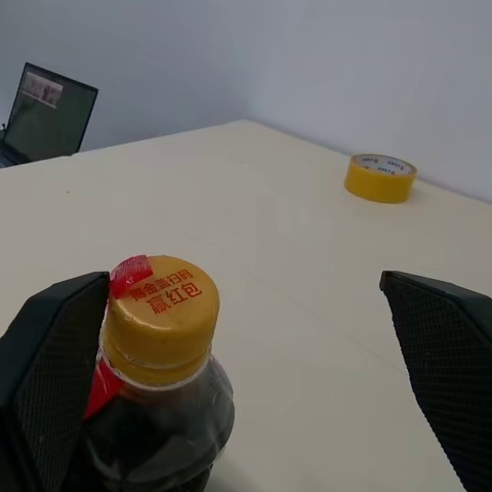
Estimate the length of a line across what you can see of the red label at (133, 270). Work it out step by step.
True size ~ 1.2 cm
Endpoints: (110, 287), (148, 260)
Size in pixels = sqrt((148 - 110)**2 + (287 - 260)**2) = 47 px
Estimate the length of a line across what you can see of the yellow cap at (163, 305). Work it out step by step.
True size ~ 3.2 cm
Endpoints: (146, 383), (174, 257)
Size in pixels = sqrt((174 - 146)**2 + (383 - 257)**2) = 129 px
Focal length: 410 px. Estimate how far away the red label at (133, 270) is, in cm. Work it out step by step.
Depth = focal length * true size / size in pixels = 410 * 1.2 / 47 = 10.5 cm
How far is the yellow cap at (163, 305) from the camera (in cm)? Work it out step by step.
Depth = focal length * true size / size in pixels = 410 * 3.2 / 129 = 10.2 cm
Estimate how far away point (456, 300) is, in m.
0.076
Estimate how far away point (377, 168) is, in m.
0.547
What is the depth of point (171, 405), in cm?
10.6
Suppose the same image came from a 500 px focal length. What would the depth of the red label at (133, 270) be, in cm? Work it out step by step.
Depth = focal length * true size / size in pixels = 500 * 1.2 / 47 = 12.8 cm
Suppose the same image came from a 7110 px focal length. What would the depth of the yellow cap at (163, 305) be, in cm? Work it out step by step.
Depth = focal length * true size / size in pixels = 7110 * 3.2 / 129 = 176.4 cm
